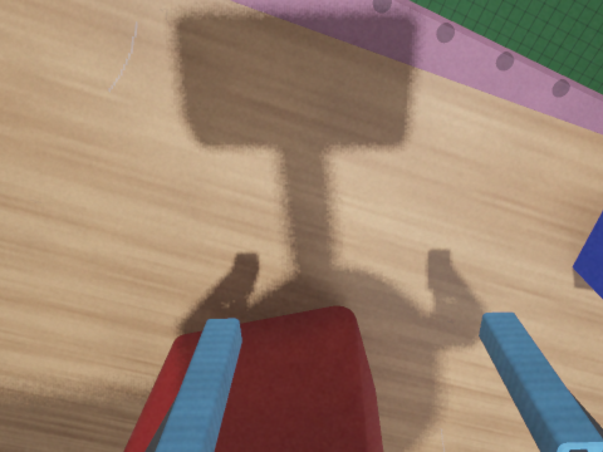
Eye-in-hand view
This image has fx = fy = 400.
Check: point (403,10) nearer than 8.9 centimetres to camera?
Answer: No.
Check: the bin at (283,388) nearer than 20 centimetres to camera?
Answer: Yes.
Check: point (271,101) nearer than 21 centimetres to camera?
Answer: Yes.
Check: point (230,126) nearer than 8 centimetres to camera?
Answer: No.
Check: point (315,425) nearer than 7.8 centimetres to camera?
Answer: No.
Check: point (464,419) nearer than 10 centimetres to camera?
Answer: No.
